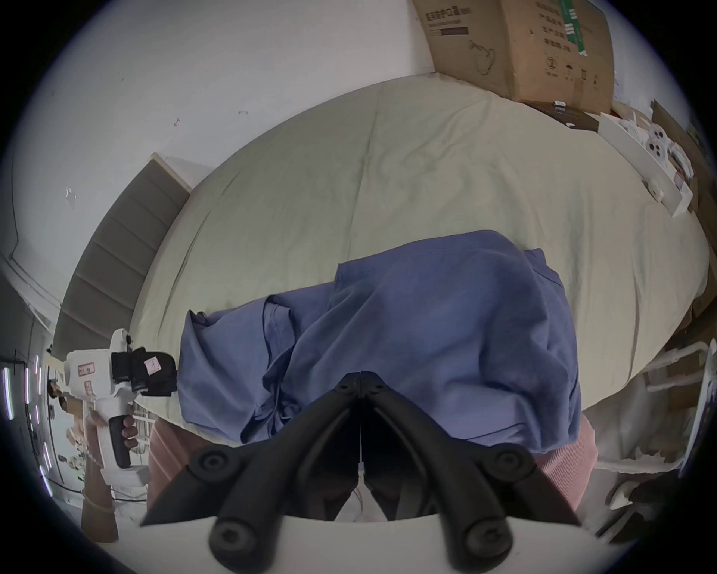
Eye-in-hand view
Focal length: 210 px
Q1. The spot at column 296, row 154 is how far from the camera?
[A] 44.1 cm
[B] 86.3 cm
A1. [A]

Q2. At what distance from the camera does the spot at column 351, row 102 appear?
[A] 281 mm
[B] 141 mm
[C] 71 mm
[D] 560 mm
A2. [D]

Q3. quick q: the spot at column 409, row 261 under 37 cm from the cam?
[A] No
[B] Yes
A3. [B]

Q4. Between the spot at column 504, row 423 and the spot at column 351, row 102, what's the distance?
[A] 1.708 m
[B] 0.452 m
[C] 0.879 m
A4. [C]

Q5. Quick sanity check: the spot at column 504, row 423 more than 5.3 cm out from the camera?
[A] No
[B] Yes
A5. [B]

